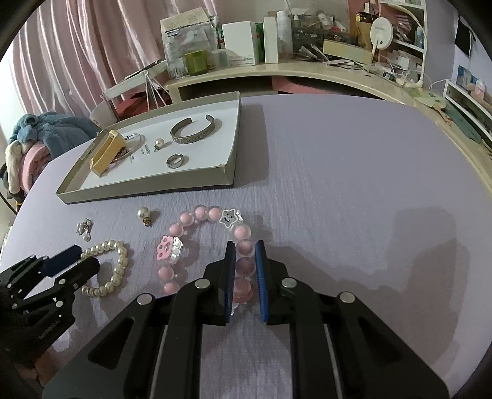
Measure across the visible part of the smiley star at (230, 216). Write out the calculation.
Actual span ≈ 1.7 cm
Endpoints: (221, 224), (239, 211)
Span in pixels = √((239 − 221)² + (224 − 211)²) = 22 px
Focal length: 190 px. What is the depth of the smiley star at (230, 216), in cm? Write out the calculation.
Depth = focal length × actual span / span in pixels = 190 × 1.7 / 22 = 14.7 cm
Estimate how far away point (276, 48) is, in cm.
52.4
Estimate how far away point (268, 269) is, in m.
0.089
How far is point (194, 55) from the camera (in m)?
0.504
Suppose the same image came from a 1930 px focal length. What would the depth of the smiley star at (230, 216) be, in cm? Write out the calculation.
Depth = focal length × actual span / span in pixels = 1930 × 1.7 / 22 = 149.1 cm
